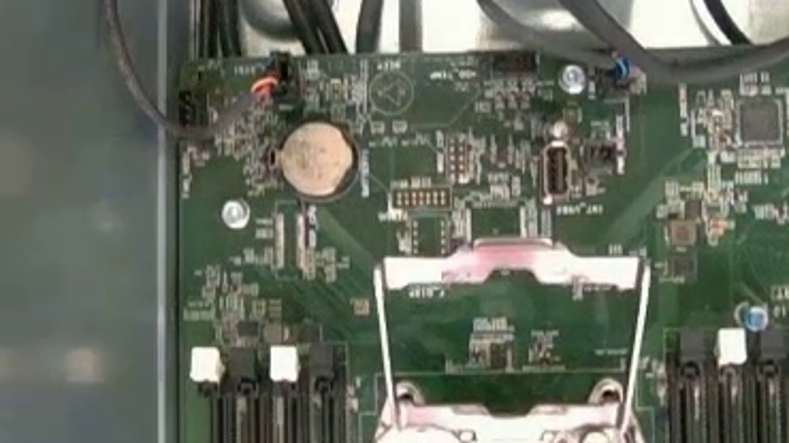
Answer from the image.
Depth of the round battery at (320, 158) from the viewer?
0.231 m from the camera.
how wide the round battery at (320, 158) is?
Somewhere near 0.021 m.
